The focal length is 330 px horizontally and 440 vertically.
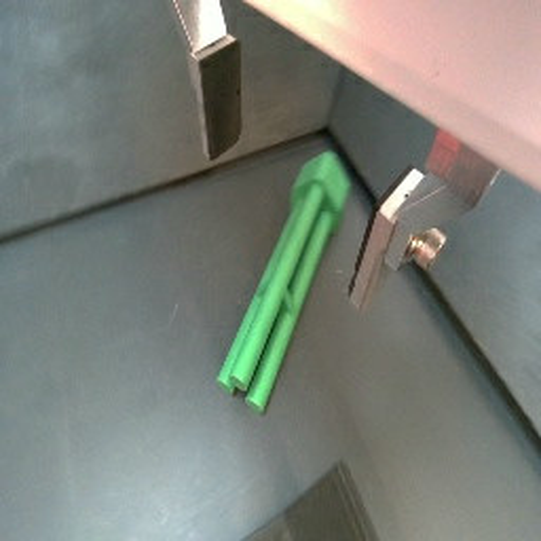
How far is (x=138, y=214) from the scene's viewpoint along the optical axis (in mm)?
268

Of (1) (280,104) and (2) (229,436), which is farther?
(1) (280,104)

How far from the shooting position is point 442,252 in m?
0.236

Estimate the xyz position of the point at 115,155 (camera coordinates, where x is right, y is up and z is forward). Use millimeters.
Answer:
(-118, 70, 260)

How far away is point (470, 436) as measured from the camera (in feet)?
0.652

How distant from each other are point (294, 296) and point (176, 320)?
82mm

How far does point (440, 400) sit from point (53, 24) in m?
0.328

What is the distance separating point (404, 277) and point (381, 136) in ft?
0.309

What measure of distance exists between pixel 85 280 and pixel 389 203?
216 millimetres

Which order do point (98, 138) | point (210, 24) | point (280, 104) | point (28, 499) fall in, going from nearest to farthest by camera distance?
point (210, 24)
point (28, 499)
point (98, 138)
point (280, 104)

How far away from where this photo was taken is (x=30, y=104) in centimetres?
23.7

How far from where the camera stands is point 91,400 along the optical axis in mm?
200

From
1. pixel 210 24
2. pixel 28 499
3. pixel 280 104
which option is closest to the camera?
pixel 210 24

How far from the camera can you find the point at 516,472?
190 mm

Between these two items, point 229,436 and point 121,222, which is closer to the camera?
point 229,436

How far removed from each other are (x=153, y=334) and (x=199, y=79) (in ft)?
0.424

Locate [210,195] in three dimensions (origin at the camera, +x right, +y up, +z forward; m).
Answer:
(-0.046, 0.049, 0.282)

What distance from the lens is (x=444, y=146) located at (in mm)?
89

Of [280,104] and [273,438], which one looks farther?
[280,104]

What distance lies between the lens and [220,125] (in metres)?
0.170

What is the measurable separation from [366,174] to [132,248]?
19.7cm

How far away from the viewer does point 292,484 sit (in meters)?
0.183

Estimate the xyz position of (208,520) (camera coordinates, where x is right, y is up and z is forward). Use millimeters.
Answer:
(-30, -99, 174)
